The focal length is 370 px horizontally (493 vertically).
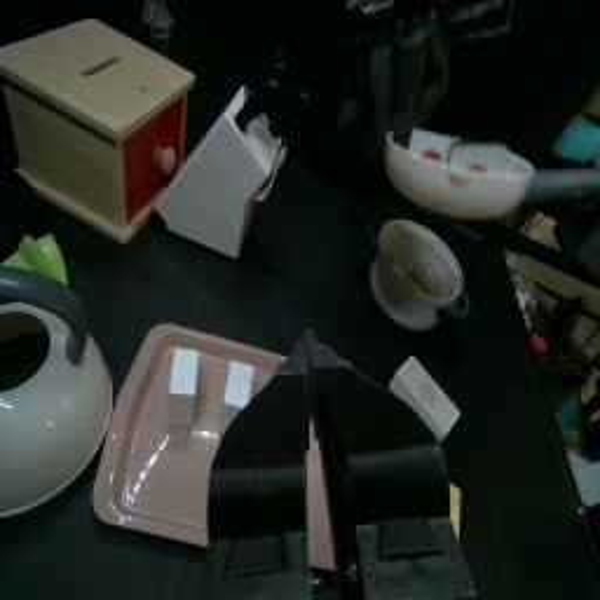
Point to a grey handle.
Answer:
[551,179]

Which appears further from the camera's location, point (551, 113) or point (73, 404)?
point (551, 113)

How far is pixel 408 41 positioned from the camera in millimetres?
262

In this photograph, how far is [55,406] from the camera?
22.9cm

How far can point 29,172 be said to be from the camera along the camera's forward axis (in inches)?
15.09

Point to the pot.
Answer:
(425, 263)

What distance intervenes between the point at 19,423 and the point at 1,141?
0.954 ft

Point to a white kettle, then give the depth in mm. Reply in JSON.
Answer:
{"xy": [33, 387], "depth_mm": 218}

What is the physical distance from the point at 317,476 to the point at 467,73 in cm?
58.0

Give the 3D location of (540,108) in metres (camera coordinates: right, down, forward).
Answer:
(0.411, -0.250, 0.626)

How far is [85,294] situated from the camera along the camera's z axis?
34.5 cm

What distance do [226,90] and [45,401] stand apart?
1.677ft

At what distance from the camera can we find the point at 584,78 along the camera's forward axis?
58.4cm

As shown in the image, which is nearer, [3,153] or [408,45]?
[408,45]

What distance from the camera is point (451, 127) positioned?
2.197 ft

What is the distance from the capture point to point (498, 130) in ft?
2.167

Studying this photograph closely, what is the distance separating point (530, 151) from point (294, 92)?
0.545 m

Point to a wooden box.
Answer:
[94,118]

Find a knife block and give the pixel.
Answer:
(223, 179)

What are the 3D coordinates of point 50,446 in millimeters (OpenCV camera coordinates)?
(-159, 68, 230)

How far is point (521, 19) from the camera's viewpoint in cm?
57.0

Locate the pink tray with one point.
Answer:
(202, 434)
